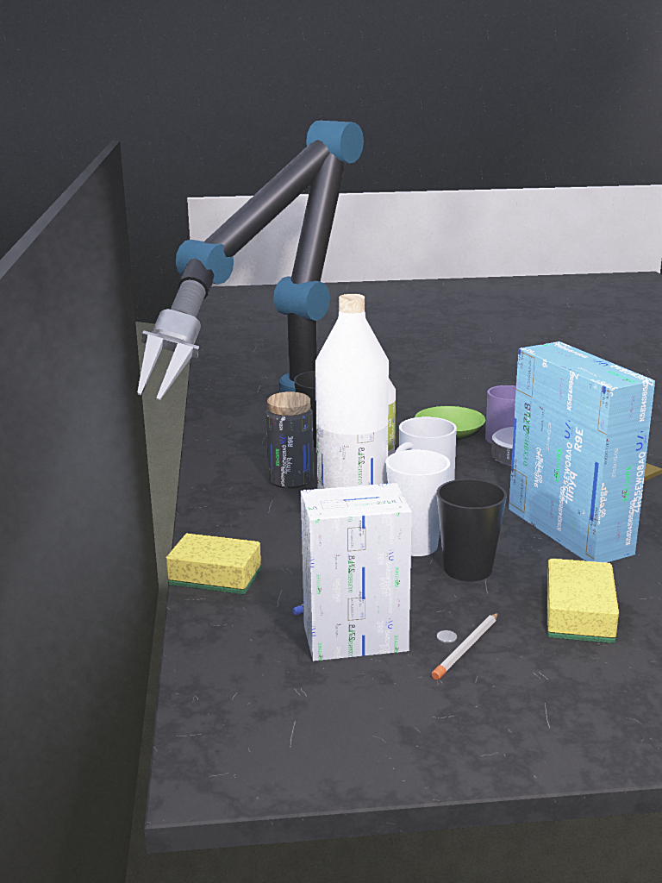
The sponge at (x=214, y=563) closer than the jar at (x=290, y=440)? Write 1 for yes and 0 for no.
1
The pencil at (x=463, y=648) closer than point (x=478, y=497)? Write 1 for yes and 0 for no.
1
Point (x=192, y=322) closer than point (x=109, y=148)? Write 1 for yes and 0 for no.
1
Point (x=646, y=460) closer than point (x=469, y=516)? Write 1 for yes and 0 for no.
0
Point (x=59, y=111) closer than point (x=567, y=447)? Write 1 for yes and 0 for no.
0
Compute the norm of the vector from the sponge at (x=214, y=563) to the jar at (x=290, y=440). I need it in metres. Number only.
0.29
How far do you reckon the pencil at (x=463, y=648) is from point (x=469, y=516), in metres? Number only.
0.16
